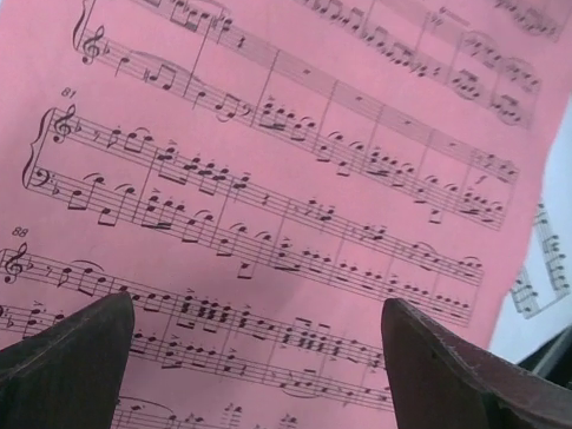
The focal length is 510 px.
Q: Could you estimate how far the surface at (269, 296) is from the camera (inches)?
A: 7.0 inches.
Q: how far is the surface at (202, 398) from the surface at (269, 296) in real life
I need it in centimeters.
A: 4.1 centimeters.
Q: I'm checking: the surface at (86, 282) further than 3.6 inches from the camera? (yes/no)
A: Yes.
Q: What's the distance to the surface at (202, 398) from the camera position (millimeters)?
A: 172 millimeters.
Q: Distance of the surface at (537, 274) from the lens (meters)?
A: 0.230 meters.
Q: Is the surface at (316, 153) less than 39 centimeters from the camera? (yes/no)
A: Yes.
